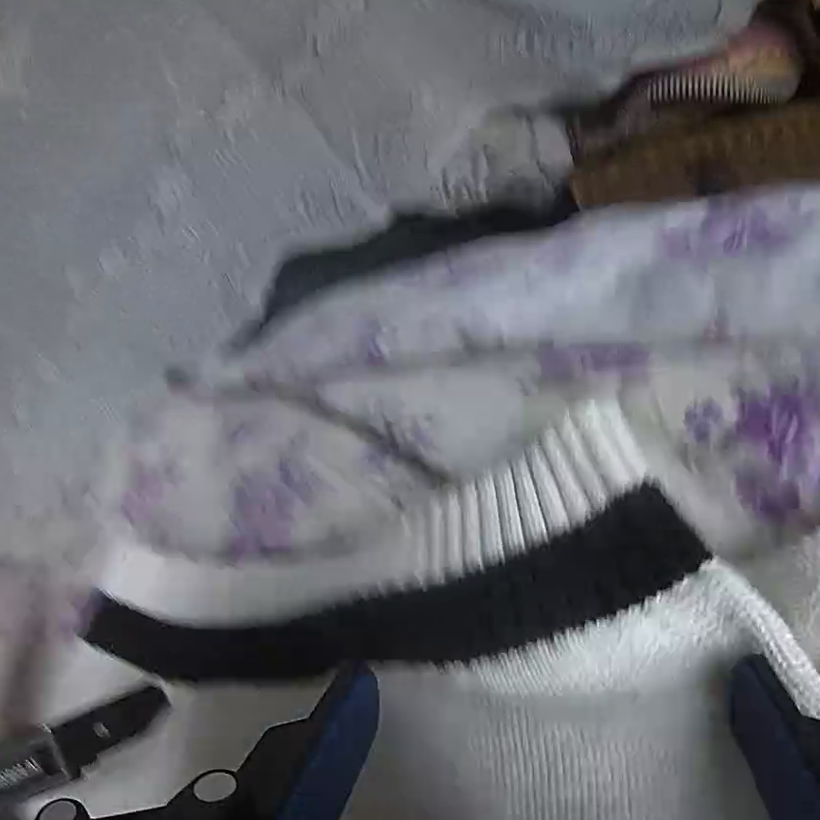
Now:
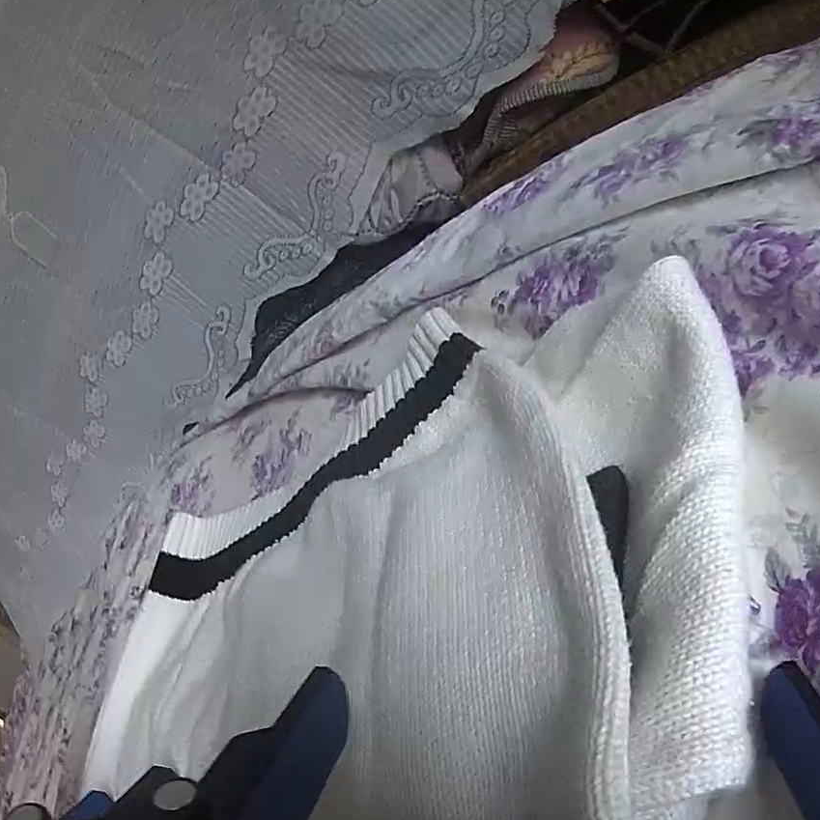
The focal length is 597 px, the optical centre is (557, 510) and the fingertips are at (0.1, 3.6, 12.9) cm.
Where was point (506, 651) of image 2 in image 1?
out of view
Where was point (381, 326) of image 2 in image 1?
[456, 359]
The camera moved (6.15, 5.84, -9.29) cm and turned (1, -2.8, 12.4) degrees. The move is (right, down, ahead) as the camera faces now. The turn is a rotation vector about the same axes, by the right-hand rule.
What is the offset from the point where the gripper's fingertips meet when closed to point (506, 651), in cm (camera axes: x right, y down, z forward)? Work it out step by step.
Same point in image 1: out of view, so can't triangulate
Estimated depth ≈ 13.5 cm
Right of the camera = (x − centre x) × depth ÷ focal length = (506 − 557) × 13.5 ÷ 597 = -1.2 cm
Down from the camera = (y − centre y) × depth ÷ focal length = (651 − 510) × 13.5 ÷ 597 = 3.2 cm
From the fingertips = (right, down, depth) − fingertips = (-1.2, 3.2, 13.5) − (0.1, 3.6, 12.9) = (-1.3, -0.4, 0.6) cm
Is that point where the fingertips would close? maybe
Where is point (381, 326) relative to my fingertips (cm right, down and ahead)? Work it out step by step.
Same point in image 1: (456, 359)
Lens distortion: too large to triangulate
Estimated depth ≈ 30.4 cm
Right of the camera ≈ -9.5 cm
Down from the camera ≈ -10.0 cm
From the fingertips = (right, down, depth) − fingertips = (-9.5, -10.0, 30.4) − (0.1, 3.6, 12.9) = (-9.6, -13.6, 17.5) cm
Is that point where the fingertips would close? no
